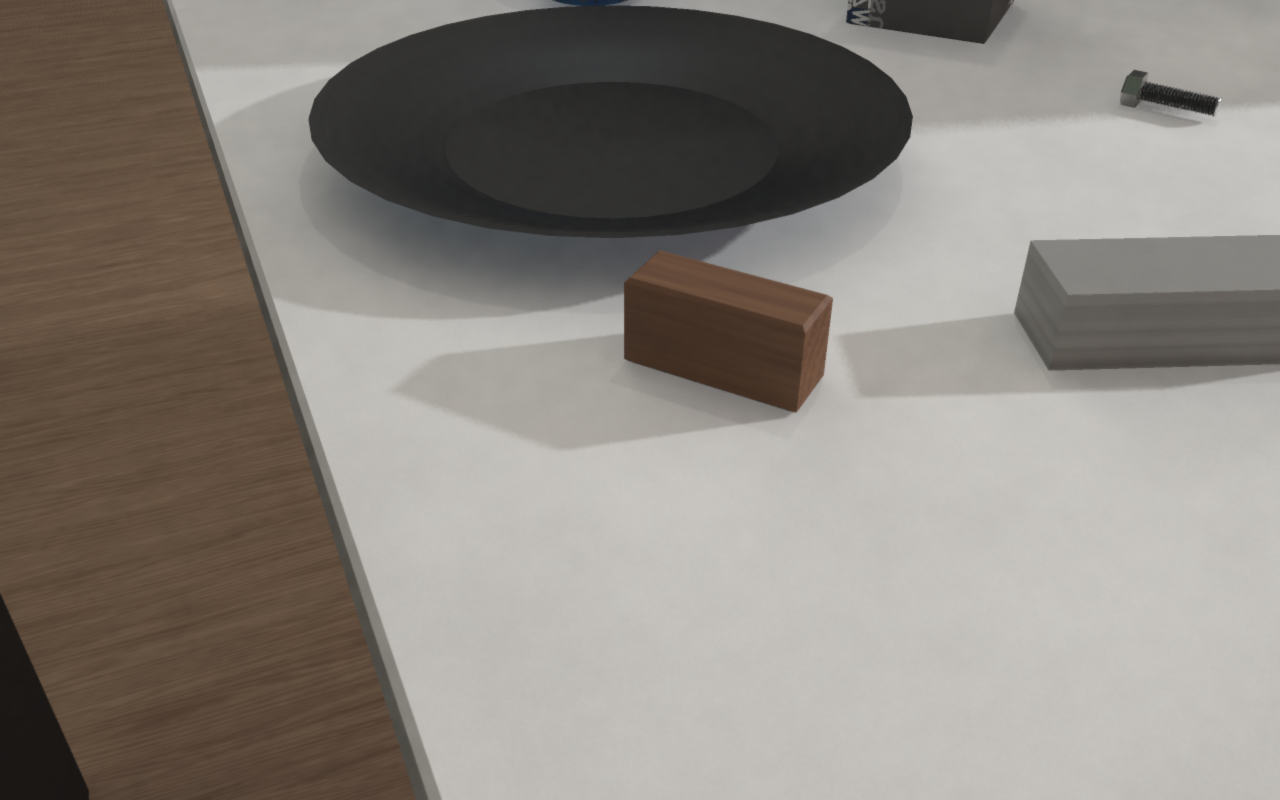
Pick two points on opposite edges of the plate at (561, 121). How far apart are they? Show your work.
True size ≈ 20.7 cm
Edge pixels: (309, 121), (911, 121)
Size in pixels = 911 - 309 = 602 px
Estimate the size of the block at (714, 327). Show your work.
True size ≈ 5.4 cm
Edge pixels: (624, 303), (825, 357)
Size in pixels = sqrt((825 - 624)^2 + (357 - 303)^2) = 208 px
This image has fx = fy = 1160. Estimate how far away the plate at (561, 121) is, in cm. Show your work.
Depth = focal length * true size / size in pixels = 1160 * 20.7 / 602 = 39.9 cm
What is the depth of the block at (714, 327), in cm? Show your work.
Depth = focal length * true size / size in pixels = 1160 * 5.4 / 208 = 30.1 cm
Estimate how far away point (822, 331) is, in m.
0.295
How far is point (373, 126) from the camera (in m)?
0.411
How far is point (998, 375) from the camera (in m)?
0.312
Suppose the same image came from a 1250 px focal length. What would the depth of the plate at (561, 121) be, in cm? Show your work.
Depth = focal length * true size / size in pixels = 1250 * 20.7 / 602 = 43.0 cm
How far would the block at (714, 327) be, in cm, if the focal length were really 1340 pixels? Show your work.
Depth = focal length * true size / size in pixels = 1340 * 5.4 / 208 = 34.8 cm
